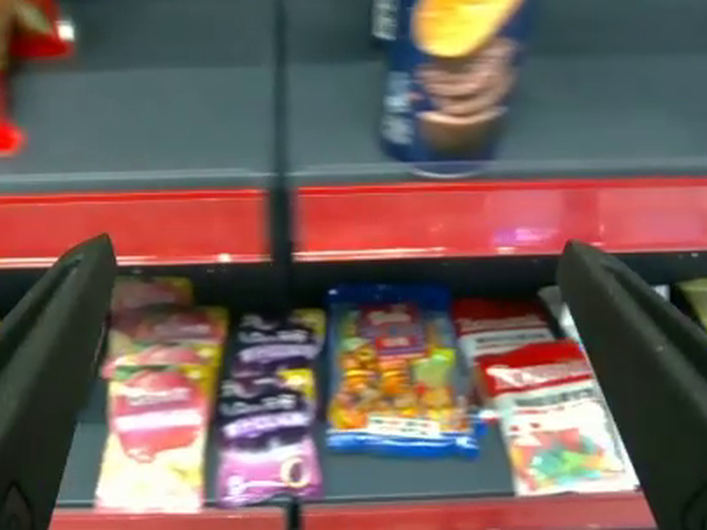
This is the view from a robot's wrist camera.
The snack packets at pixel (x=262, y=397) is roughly 4.6 inches across.
